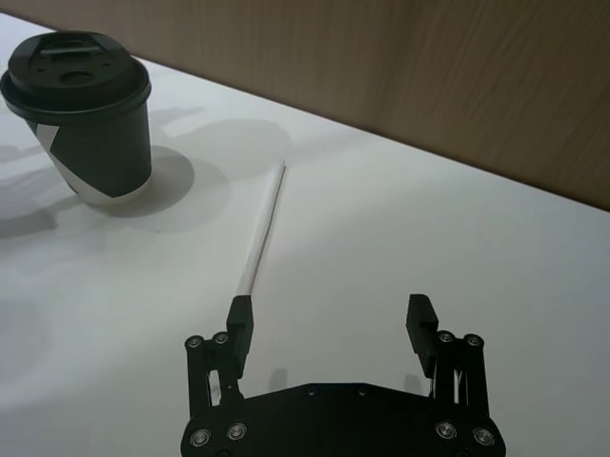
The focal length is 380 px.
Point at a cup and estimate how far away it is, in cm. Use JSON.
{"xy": [79, 89], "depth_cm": 22.6}
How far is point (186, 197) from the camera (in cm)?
32.2
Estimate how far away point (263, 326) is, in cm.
25.6
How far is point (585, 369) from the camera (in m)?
0.28
